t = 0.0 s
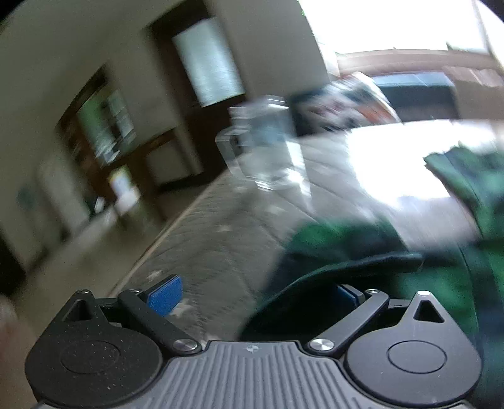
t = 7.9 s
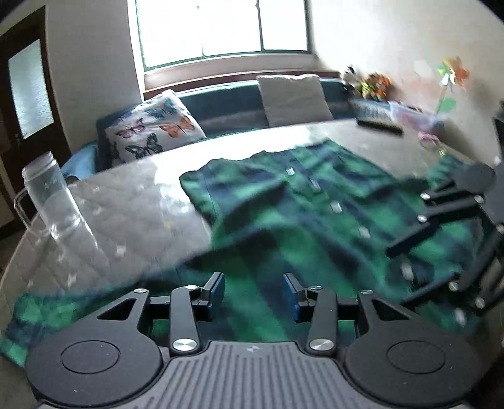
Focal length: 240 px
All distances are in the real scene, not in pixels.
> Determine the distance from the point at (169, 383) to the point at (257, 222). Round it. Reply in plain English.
26 centimeters
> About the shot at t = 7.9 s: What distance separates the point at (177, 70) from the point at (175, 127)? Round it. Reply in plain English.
About 115 centimeters.
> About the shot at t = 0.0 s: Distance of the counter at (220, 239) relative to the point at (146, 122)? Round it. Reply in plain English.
Around 280 centimeters, point to point.
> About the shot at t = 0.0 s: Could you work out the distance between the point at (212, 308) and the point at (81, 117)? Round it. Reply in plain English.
Around 479 centimeters, point to point.
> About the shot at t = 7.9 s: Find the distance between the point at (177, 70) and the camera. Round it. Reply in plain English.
About 201 centimeters from the camera.
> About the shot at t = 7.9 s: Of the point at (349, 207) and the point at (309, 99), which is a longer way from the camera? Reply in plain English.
the point at (309, 99)
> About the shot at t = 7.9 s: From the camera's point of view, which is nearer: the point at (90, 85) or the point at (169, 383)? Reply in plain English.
The point at (169, 383) is nearer.
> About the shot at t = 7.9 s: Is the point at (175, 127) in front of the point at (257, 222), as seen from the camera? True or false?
False
